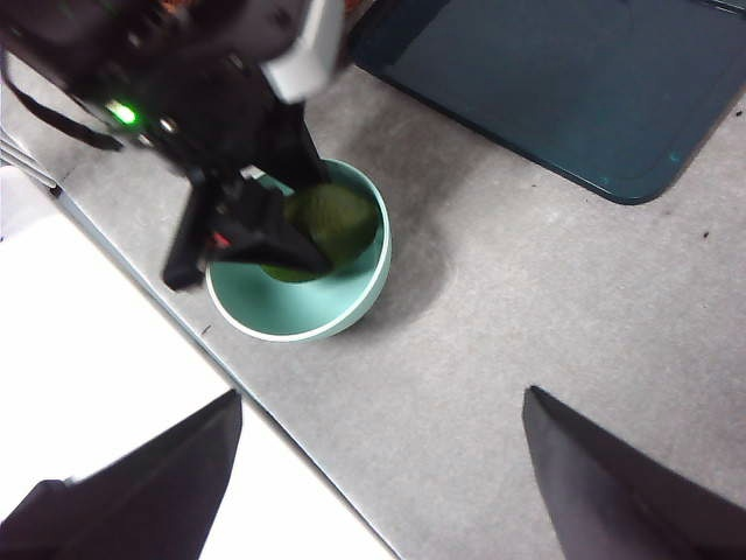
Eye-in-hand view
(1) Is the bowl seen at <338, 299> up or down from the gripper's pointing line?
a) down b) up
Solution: a) down
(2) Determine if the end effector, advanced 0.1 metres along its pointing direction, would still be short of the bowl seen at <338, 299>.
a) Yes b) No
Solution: a) Yes
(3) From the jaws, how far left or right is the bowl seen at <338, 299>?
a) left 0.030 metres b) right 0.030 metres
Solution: a) left 0.030 metres
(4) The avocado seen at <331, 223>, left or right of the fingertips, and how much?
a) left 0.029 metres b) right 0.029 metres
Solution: a) left 0.029 metres
